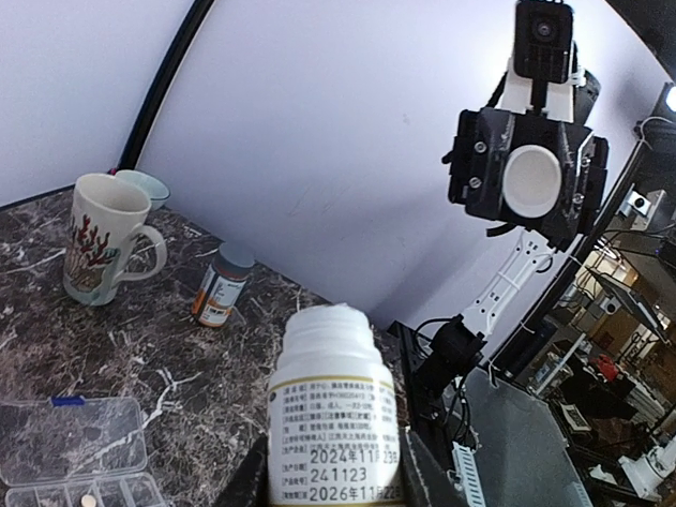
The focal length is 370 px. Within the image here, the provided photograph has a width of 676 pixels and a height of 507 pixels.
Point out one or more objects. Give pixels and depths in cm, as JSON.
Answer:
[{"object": "printed label", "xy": [333, 418], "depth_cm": 7.4}, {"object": "cream patterned mug", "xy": [104, 239], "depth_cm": 33.3}]

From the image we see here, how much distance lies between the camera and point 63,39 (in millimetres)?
363

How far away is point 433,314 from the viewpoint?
32.32 inches

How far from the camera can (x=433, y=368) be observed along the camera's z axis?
0.61 meters

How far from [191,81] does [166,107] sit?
3.22 inches

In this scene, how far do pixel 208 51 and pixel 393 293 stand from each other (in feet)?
2.19

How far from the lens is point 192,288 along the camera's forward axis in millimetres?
525

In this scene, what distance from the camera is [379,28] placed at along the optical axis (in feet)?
2.09

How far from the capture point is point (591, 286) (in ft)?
2.55

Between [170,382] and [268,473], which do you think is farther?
[170,382]

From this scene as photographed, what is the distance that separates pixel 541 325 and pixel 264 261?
0.69 meters

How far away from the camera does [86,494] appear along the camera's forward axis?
0.644 ft

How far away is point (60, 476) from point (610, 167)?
1055 mm

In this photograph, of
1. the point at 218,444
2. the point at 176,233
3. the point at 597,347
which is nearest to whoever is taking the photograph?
the point at 218,444

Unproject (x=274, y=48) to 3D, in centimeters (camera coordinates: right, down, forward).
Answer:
(-12.7, -41.8, 66.4)

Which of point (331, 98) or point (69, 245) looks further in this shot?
point (331, 98)

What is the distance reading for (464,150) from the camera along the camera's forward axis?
0.715 feet

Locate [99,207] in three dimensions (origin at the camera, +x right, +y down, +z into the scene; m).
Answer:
(-0.238, -0.046, 0.312)
